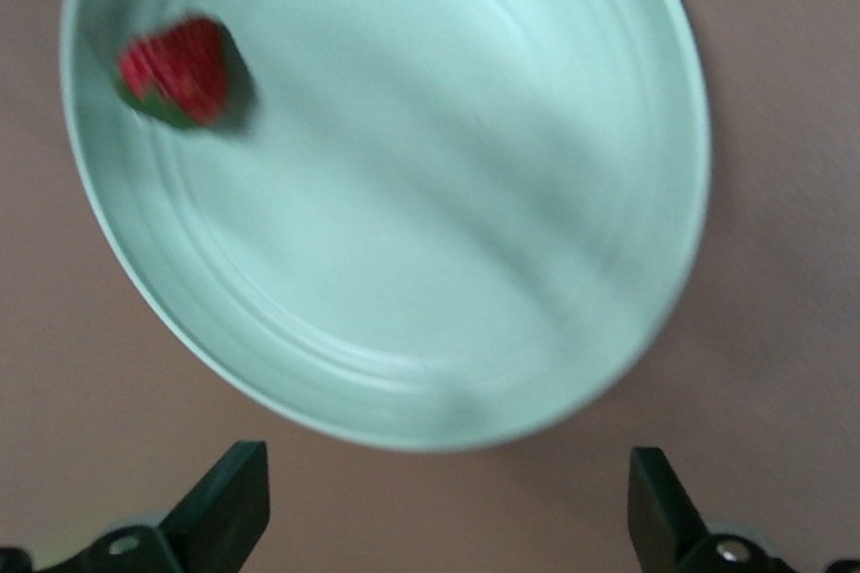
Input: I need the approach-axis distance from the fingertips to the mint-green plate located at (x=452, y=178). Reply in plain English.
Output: The axial distance from the jaws to the mint-green plate is 4cm.
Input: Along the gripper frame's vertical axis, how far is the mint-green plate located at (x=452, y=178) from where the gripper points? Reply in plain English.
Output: The gripper's vertical error to the mint-green plate located at (x=452, y=178), expressed in its own frame, is 8cm up.
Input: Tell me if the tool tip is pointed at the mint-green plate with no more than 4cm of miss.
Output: no
